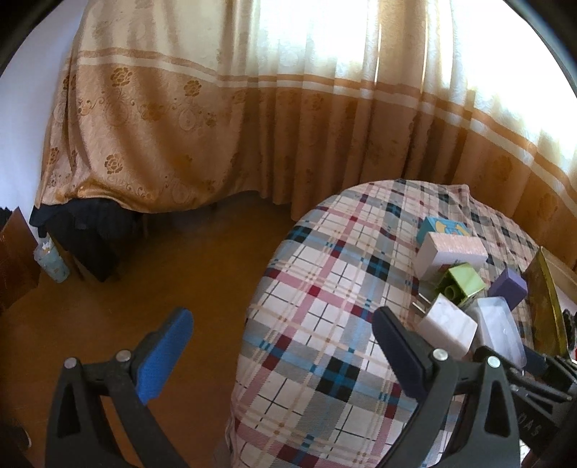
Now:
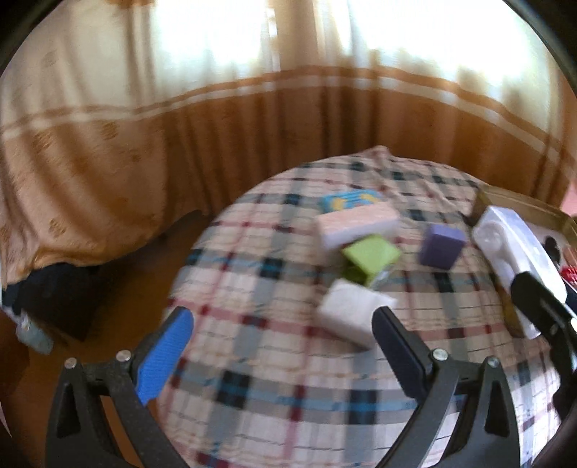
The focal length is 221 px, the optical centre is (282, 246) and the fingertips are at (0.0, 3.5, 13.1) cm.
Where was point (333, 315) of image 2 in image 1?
[437, 325]
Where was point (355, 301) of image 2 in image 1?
[453, 317]
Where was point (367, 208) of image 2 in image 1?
[466, 239]
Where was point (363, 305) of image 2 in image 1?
[458, 322]
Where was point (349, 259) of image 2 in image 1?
[452, 278]
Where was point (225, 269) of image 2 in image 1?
[337, 255]
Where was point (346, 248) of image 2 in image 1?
[448, 268]
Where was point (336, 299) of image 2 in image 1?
[438, 311]
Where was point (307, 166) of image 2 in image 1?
[403, 183]
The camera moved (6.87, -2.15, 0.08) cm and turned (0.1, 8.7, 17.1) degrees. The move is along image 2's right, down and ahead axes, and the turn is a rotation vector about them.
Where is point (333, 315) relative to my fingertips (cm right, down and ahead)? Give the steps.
Same point in image 1: (437, 325)
Lens distortion: too large to triangulate
Estimated depth: about 13.8 cm
Right of the camera: about 3.4 cm
Down from the camera: about 4.6 cm
Offset = (right, down, depth) - fingertips = (3.4, 4.6, 13.8) - (0.0, 3.5, 13.1) = (3.4, 1.1, 0.7) cm
If I closed now, would that point be between the fingertips? maybe
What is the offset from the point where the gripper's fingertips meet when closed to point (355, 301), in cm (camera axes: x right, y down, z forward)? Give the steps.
Same point in image 1: (453, 317)
Lens distortion: too large to triangulate
Estimated depth: about 14.4 cm
Right of the camera: about 5.1 cm
Down from the camera: about 3.8 cm
Offset = (right, down, depth) - fingertips = (5.1, 3.8, 14.4) - (0.0, 3.5, 13.1) = (5.1, 0.3, 1.3) cm
If I closed now, would that point be between the fingertips? no
